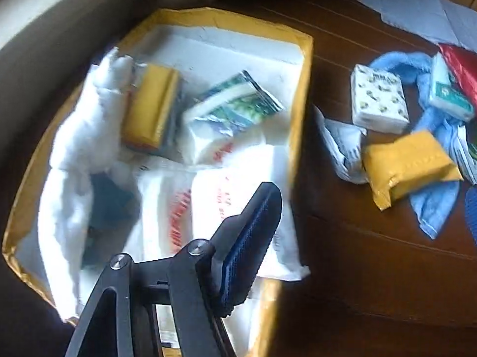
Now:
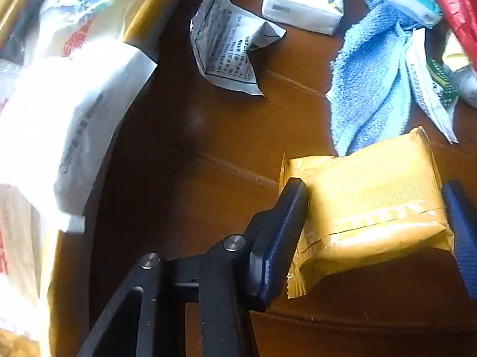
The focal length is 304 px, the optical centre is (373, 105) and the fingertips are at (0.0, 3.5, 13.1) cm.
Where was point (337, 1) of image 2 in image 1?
[403, 111]
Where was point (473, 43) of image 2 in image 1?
out of view
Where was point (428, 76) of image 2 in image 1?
[470, 157]
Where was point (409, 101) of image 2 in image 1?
[459, 177]
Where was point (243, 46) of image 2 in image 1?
[358, 154]
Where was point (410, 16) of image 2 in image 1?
[454, 116]
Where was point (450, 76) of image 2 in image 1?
out of view
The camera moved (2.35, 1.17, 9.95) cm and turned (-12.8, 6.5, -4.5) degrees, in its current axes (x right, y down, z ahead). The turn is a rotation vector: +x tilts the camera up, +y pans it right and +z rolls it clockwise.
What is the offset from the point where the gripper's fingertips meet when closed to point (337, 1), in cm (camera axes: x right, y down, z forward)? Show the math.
In image 1: (403, 111)
Lens distortion: too large to triangulate
Depth by eye ≈ 20.5 cm
Right of the camera ≈ -2.6 cm
Down from the camera ≈ -7.4 cm
Offset = (right, down, depth) − fingertips = (-2.6, -7.4, 20.5) − (0.0, 3.5, 13.1) = (-2.6, -10.9, 7.4) cm
Is that point where the fingertips would close? no
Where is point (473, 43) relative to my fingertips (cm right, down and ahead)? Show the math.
In image 1: out of view, so can't triangulate
Depth by eye ≈ 18.9 cm
Right of the camera ≈ 6.6 cm
Down from the camera ≈ -4.1 cm
Offset = (right, down, depth) − fingertips = (6.6, -4.1, 18.9) − (0.0, 3.5, 13.1) = (6.6, -7.6, 5.8) cm
Is that point where the fingertips would close? no
